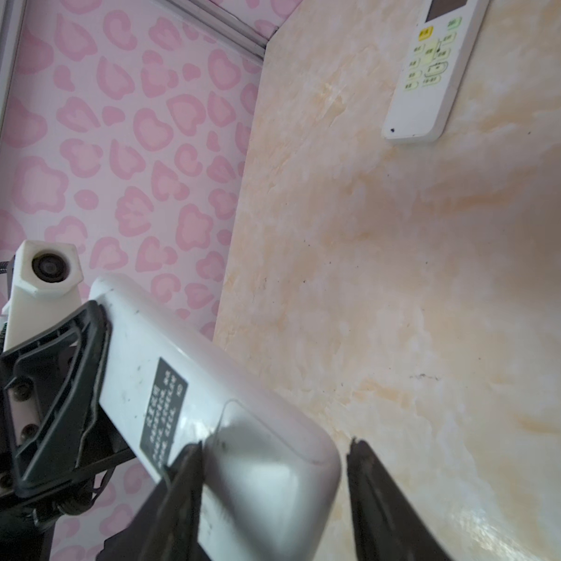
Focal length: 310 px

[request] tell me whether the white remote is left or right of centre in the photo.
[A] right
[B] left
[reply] [A]
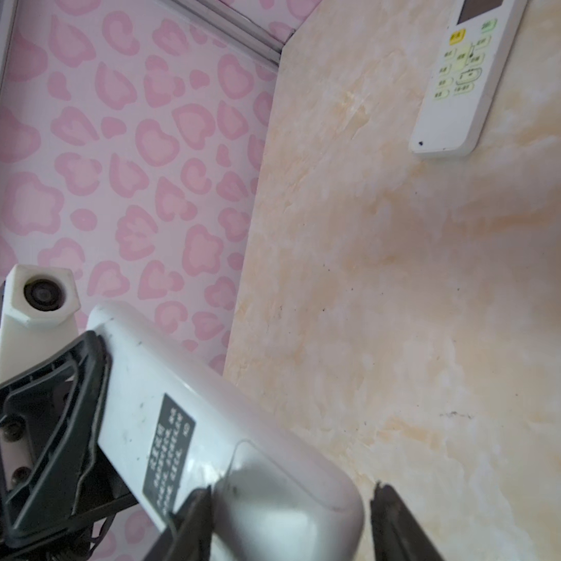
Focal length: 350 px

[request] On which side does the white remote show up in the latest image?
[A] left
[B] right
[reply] [B]
